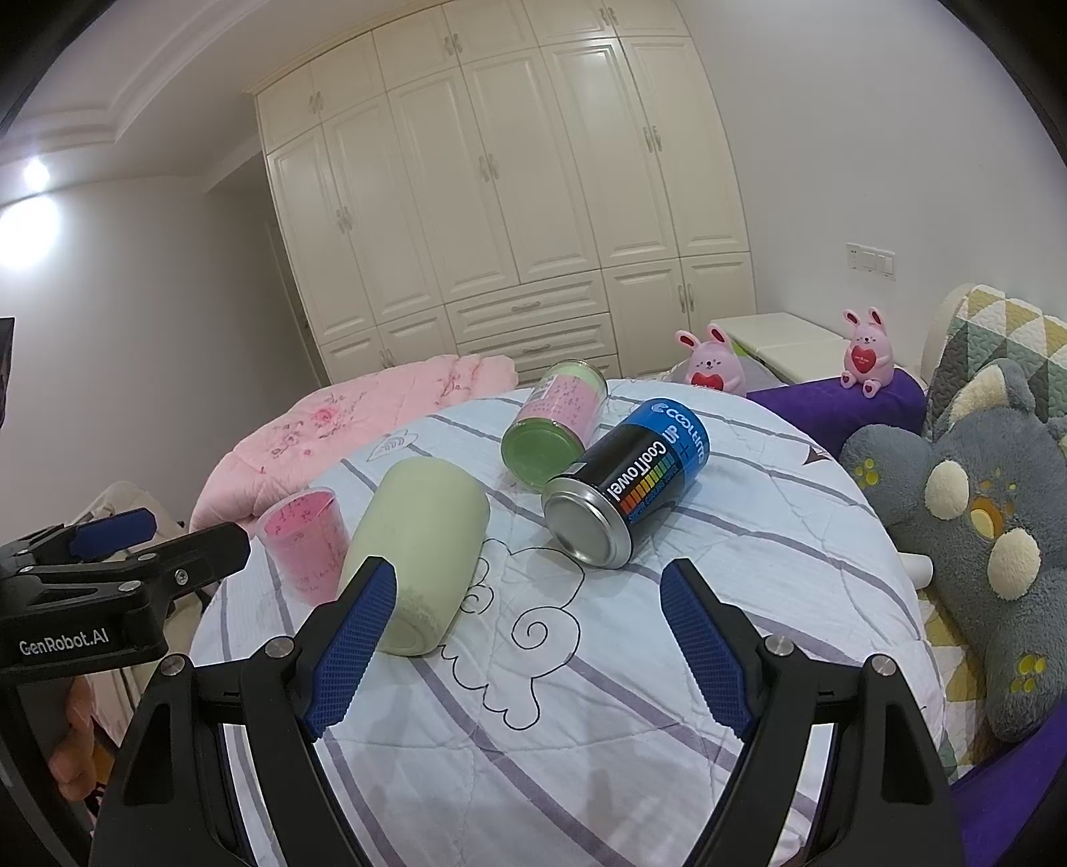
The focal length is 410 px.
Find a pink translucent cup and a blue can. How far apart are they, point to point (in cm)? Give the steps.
Pink translucent cup: at (301, 531), depth: about 23.1 cm
Blue can: at (646, 461), depth: about 22.8 cm
Difference across the image: about 21.5 cm
Depth difference = 23.1 - 22.8 = 0.3 cm
Distance = sqrt(difference across the image^2 + depth difference^2) = sqrt(21.5^2 + 0.3^2) = 21.5 cm
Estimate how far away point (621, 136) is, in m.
1.468
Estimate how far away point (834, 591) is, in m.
0.165
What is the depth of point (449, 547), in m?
0.216
